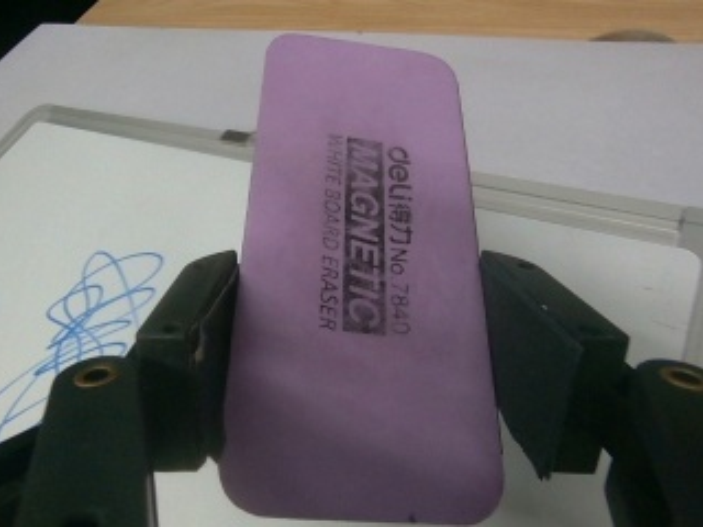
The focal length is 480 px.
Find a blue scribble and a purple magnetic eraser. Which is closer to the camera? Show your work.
Blue scribble: at (95, 319), depth ≈ 23.3 cm
Purple magnetic eraser: at (363, 440), depth ≈ 7.6 cm
Compare the depths: 7.6 < 23.3
Closer to the camera: purple magnetic eraser
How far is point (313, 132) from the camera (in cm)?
9.6
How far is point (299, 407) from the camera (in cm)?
7.8
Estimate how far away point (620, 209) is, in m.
0.176
